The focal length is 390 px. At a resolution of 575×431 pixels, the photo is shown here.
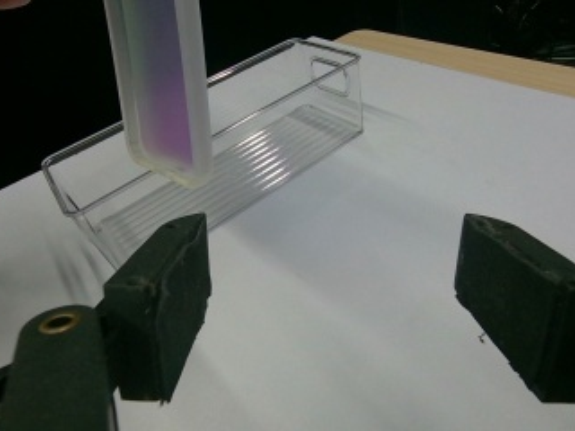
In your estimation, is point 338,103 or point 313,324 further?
point 338,103

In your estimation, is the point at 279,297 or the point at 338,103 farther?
the point at 338,103

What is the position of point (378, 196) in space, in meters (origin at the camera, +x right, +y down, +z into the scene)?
(0.070, -0.015, 0.301)

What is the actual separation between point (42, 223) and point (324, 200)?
10.62 inches

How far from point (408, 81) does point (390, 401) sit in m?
0.343

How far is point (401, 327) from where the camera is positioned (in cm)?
21.8

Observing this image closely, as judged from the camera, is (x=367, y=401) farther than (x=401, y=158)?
No

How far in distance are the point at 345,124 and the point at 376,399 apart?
262 millimetres

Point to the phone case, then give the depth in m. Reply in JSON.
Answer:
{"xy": [160, 81], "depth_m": 0.190}

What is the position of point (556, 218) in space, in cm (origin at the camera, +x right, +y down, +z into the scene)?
(17.5, 0.2, 24.8)

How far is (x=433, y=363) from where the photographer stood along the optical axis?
0.199 m

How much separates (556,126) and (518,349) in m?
0.312

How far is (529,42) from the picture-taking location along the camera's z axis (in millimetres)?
1565

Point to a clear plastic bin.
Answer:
[216,142]

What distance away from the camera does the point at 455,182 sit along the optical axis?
0.292 metres

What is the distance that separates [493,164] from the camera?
29.8 centimetres

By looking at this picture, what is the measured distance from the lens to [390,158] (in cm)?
33.0

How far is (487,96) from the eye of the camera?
1.211 ft

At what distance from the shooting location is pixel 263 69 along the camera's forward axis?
406mm
